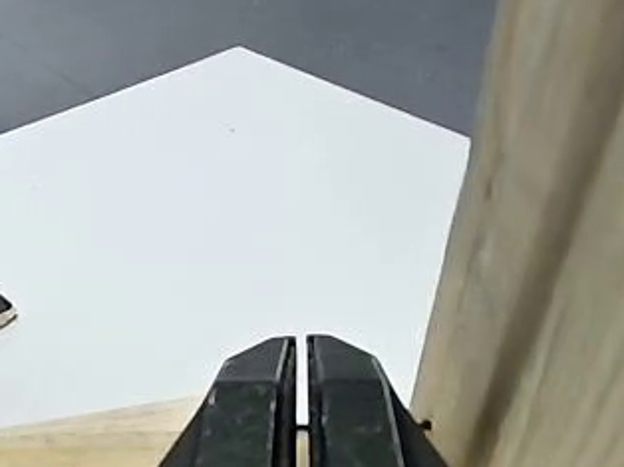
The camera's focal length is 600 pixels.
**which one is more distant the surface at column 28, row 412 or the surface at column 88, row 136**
surface at column 88, row 136

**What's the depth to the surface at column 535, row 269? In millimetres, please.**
77

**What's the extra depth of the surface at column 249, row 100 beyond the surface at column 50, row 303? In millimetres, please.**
214

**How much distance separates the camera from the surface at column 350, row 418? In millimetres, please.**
71

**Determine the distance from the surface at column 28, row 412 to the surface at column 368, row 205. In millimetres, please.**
243

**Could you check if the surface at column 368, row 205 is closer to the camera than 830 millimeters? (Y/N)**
Y

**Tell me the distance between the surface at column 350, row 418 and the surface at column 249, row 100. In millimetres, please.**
542

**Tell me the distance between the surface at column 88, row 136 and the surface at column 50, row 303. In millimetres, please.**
244

